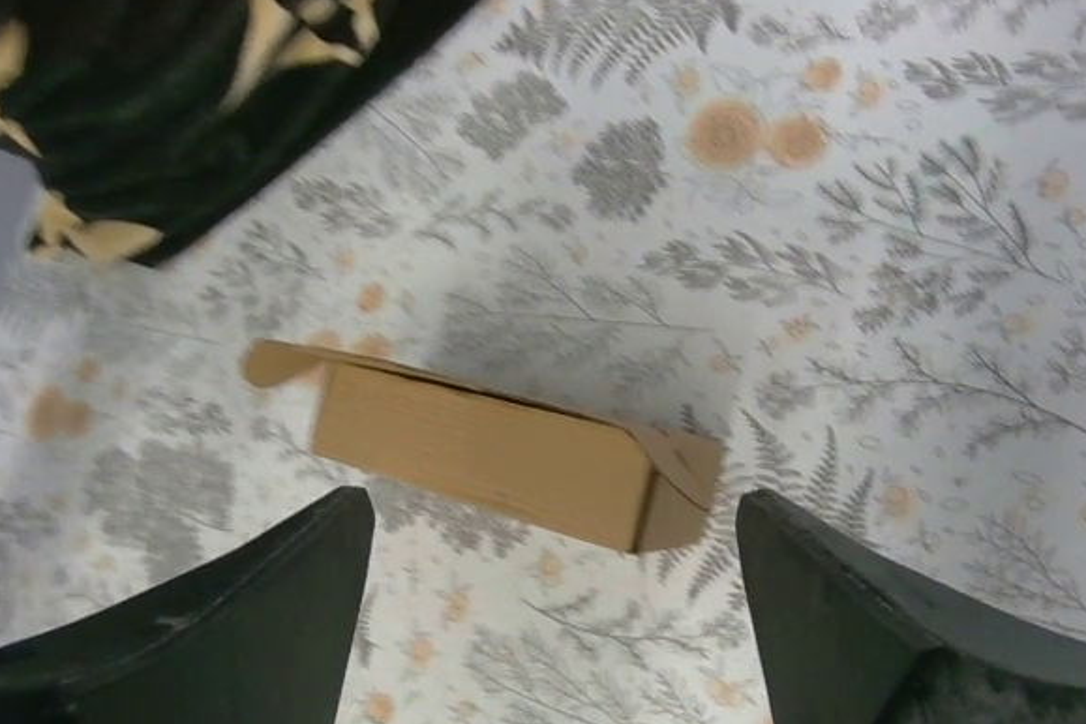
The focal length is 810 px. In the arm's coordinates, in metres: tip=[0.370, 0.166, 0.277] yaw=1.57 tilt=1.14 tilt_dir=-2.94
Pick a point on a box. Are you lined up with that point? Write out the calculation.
Box: pixel (606, 481)
Going straight down, the gripper lands at: (796, 557)
Gap right in the picture: about -0.059 m
Gap up in the picture: about 0.029 m
Picture right, in the arm's axes = (cos(yaw), sin(yaw)) = (cos(1.57), sin(1.57)) = (0.001, 1.000)
Picture up, in the arm's axes = (-sin(yaw), cos(yaw)) = (-1.000, 0.001)
Move = gap right * picture right + gap up * picture up = -0.059 * (0.001, 1.000) + 0.029 * (-1.000, 0.001) = (-0.029, -0.059) m
Target = tip + move = (0.370, 0.166) + (-0.029, -0.059) = (0.341, 0.107) m
Distance to move = sqrt((-0.029)^2 + (-0.059)^2) = 0.066 m
Lined up (within 0.02 m)? 0.066 >= 0.02, so no
